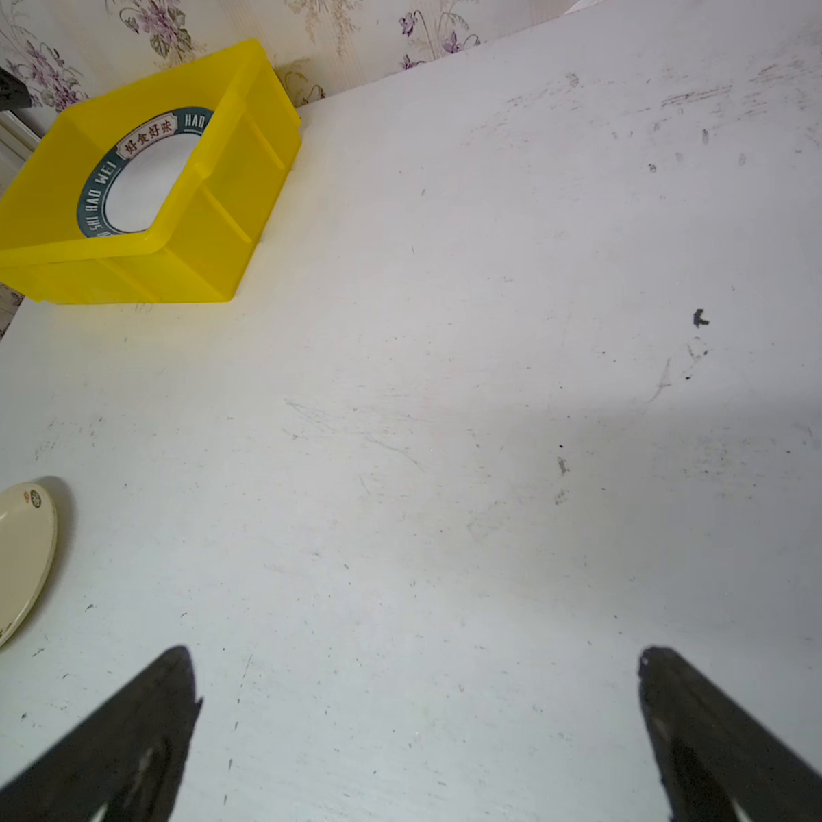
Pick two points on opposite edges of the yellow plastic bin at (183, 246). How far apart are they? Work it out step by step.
Actual span ≈ 28.9 cm
Edge pixels: (85, 303), (204, 57)
Span in the image = sqrt((204 - 85)^2 + (303 - 57)^2) = 273 px
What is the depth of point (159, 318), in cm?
50.1
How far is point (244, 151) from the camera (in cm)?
44.9
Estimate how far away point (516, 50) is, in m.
0.45
